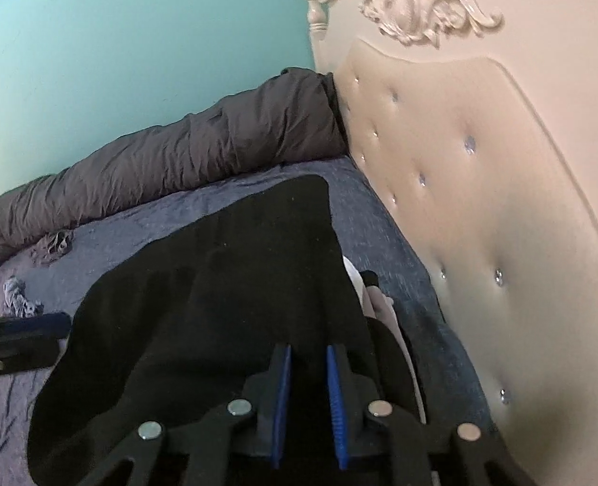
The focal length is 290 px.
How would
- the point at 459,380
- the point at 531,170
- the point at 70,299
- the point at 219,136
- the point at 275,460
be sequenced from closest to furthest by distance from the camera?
the point at 275,460 < the point at 531,170 < the point at 459,380 < the point at 70,299 < the point at 219,136

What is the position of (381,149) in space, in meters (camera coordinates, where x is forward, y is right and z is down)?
(0.489, 0.143, -0.168)

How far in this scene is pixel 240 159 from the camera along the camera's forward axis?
75.6 centimetres

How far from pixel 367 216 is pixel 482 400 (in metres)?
0.358

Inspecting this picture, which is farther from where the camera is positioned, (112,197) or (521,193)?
(112,197)

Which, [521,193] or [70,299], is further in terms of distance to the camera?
[70,299]

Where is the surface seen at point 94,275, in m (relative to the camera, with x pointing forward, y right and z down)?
(0.600, -0.511, 0.063)

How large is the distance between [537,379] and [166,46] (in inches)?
46.18

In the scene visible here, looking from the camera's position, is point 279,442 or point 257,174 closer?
point 279,442

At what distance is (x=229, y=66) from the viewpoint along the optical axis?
2.813 feet

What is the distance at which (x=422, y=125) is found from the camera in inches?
12.86

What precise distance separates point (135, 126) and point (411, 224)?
1006mm

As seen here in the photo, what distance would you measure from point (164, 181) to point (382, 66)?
67.3 centimetres

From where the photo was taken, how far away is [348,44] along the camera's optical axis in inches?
19.99

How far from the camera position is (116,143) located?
872 mm

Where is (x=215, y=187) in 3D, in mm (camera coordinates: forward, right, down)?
(768, -226, -153)

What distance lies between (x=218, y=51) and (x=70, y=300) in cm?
86.5

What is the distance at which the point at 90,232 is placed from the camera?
0.762m

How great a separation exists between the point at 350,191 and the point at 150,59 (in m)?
0.822

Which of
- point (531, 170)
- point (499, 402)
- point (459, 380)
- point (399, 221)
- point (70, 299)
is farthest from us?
point (70, 299)

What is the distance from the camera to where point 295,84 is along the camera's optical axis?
0.669 meters

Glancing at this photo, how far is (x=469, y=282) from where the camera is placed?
292 mm

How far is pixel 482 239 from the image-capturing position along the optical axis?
255 millimetres
